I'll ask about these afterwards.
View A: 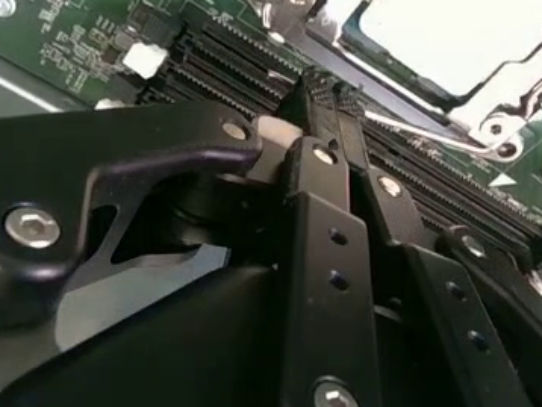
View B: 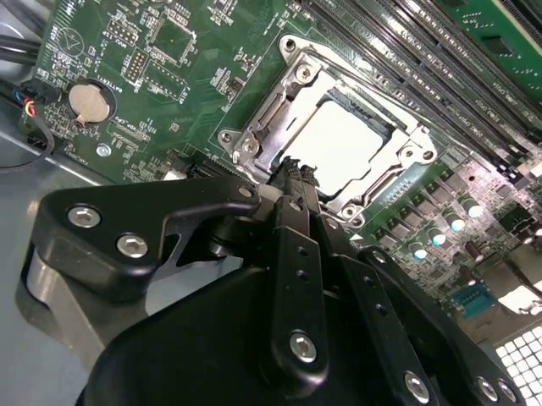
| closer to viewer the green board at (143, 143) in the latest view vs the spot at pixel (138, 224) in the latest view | the spot at pixel (138, 224) in the latest view |
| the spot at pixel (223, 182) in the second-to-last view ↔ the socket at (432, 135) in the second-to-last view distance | 3.7 in |
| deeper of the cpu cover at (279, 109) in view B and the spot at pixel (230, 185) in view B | the cpu cover at (279, 109) in view B |
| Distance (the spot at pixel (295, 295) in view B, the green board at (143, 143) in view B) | 5.6 in |
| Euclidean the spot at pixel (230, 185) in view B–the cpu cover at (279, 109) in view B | 2.8 in |
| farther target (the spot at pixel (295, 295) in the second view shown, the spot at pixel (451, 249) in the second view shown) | the spot at pixel (451, 249) in the second view shown |
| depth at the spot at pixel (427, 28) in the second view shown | 5.7 in |
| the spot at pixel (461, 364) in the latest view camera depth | 3.2 in |
